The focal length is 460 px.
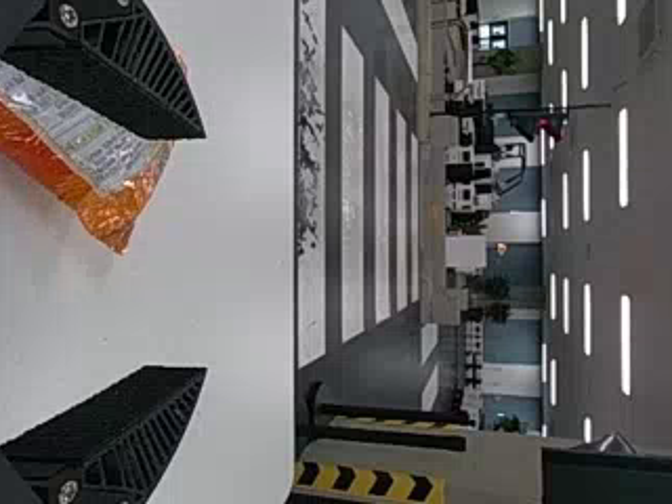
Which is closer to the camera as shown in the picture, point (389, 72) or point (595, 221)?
point (389, 72)

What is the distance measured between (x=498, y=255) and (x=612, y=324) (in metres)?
6.149

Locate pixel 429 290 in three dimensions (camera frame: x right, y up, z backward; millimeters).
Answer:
(1379, -571, -6637)

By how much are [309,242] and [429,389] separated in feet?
17.846

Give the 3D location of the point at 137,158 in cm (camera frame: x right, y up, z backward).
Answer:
(-12.6, 6.0, -29.9)

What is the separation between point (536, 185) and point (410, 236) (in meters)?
7.409

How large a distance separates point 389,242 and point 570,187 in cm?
650.8

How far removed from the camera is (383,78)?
172.49 inches

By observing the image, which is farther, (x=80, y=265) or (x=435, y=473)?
(x=435, y=473)

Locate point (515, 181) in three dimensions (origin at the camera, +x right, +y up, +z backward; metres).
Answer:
(4.744, 1.860, -11.732)

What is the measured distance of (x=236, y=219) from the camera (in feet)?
1.669

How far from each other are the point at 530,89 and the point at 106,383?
13.428 metres

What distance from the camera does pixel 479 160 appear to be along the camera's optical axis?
31.186 ft

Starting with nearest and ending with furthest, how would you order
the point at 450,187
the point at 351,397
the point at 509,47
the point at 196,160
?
the point at 196,160, the point at 351,397, the point at 450,187, the point at 509,47

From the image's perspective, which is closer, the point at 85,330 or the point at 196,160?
the point at 85,330

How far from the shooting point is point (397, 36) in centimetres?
505.1

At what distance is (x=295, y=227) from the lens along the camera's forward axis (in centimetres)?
246.7

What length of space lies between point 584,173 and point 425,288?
3930 mm

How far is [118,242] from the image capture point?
287 millimetres

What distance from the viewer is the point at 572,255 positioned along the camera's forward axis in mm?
9147

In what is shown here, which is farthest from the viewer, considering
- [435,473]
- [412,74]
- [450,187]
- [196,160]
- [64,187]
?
[450,187]

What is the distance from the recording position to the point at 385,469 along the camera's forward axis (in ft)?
7.717

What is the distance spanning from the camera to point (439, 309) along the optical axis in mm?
6630
